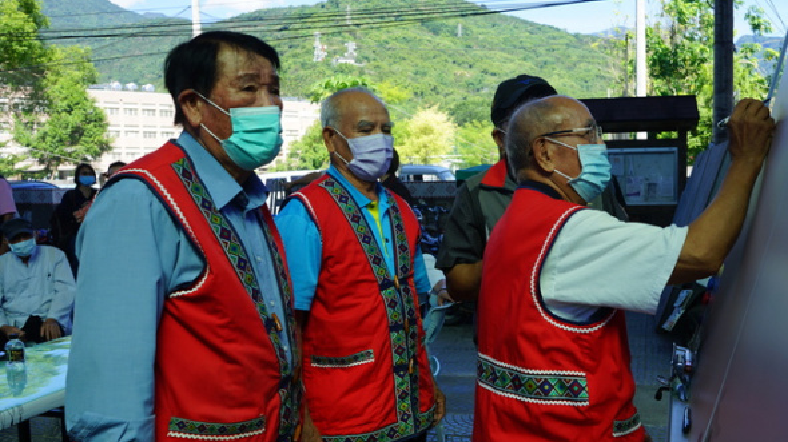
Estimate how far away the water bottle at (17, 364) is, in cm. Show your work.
Opposite edges: (14, 338), (17, 395)
True size ≈ 26.5 cm
Size in the image = sqrt((17 - 14)^2 + (395 - 338)^2) = 57 px
Focal length ≈ 780 px
Depth = focal length * true size / size in the image = 780 * 26.5 / 57 = 362.6 cm
